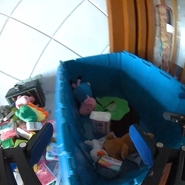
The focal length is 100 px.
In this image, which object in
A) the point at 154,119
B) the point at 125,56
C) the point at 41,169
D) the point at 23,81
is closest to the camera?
the point at 41,169

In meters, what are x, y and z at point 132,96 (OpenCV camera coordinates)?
(0.235, 0.024, 0.561)

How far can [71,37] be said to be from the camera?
67.4cm

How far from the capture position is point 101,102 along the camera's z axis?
23.33 inches

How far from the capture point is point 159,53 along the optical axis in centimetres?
83.8

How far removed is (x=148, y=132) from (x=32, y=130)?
60.2cm

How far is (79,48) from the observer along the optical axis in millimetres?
744

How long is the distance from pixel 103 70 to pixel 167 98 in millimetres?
396

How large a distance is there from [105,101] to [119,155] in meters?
0.339

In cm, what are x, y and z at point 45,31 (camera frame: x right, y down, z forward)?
(-34.3, -45.2, 57.9)

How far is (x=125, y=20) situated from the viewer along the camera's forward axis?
59.4 cm

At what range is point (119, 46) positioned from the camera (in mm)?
718

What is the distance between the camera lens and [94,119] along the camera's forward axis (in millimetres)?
413

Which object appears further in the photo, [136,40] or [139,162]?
[136,40]

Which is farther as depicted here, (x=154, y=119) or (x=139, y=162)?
(x=154, y=119)

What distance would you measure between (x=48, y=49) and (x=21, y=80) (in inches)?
14.25

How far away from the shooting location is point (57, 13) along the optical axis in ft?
1.743
